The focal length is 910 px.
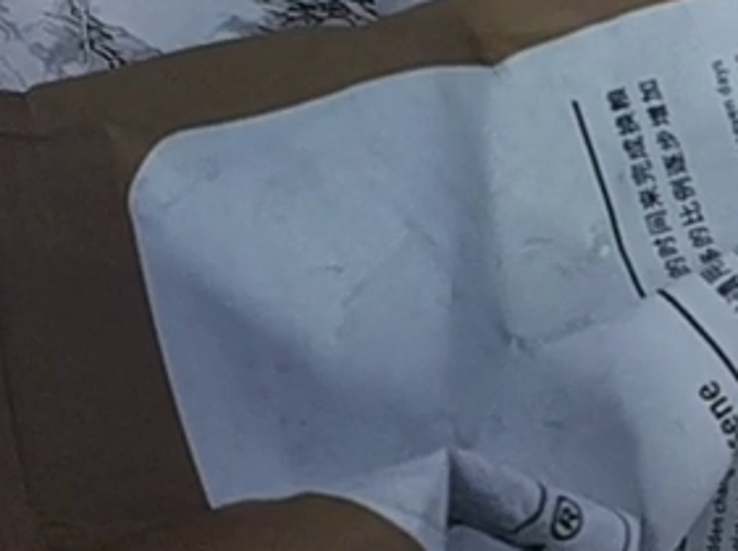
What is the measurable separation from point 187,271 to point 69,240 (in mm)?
15

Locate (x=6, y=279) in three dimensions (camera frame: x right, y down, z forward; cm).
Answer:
(-4.3, 0.1, 10.2)

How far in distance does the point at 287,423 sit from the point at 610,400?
36 millimetres

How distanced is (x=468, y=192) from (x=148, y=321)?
42 millimetres

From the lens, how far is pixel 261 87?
11.5cm

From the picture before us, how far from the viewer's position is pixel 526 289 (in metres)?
0.110

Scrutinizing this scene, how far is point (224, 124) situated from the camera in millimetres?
114

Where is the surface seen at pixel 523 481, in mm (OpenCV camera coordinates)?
(16, 22, 94)

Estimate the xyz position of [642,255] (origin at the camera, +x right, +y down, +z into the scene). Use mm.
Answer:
(34, -2, 111)

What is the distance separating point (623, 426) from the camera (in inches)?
3.87

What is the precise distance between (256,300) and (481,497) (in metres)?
0.035

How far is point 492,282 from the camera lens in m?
0.110

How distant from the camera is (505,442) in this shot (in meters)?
0.102

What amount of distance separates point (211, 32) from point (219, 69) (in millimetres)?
176

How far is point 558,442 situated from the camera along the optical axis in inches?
3.96

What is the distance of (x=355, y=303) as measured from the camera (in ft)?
0.348

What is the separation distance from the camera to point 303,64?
0.117 m
